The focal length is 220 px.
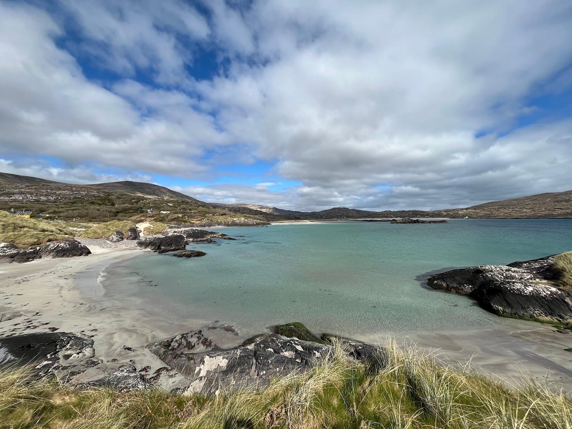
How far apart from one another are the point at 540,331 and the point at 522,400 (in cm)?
777

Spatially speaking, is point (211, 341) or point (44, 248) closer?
point (211, 341)

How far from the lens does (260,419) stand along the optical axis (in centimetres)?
293

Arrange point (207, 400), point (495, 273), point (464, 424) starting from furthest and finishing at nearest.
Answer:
1. point (495, 273)
2. point (207, 400)
3. point (464, 424)

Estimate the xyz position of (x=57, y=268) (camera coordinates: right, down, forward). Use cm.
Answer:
(-1672, 400, 1585)

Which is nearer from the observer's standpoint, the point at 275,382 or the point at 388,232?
the point at 275,382

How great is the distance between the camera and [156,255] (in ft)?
81.2

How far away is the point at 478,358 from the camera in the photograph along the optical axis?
641 cm

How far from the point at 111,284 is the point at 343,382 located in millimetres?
15069

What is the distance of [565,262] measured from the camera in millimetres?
10794

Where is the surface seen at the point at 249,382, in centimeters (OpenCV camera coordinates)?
(-83, 386, 494)

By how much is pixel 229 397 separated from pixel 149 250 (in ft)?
98.2

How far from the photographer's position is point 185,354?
20.0ft

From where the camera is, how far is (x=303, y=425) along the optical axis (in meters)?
2.85

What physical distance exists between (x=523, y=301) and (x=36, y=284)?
78.4ft

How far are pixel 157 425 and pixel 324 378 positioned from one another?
261 centimetres

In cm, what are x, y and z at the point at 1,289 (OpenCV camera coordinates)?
(-1423, 380, 1080)

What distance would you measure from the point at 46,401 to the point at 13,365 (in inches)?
155

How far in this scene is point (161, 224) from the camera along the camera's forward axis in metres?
56.5

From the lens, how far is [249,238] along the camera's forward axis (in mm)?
49015

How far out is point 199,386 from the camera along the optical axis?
481 cm

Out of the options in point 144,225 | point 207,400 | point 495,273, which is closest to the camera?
point 207,400

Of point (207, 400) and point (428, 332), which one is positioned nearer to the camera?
point (207, 400)
